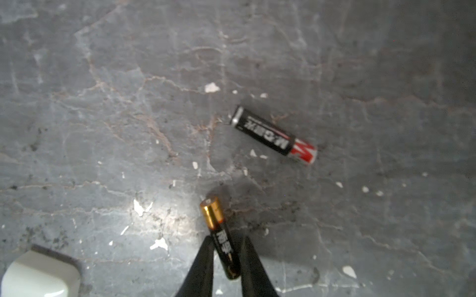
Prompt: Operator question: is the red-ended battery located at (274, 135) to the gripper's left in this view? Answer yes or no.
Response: No

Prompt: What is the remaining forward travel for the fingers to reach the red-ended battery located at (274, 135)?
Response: About 0.9 cm, forward only.

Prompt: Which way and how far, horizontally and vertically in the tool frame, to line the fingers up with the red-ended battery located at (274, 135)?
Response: It's 2.2 cm to the right and 5.9 cm up.

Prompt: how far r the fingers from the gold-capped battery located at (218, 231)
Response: 1.1 cm from the fingertips.

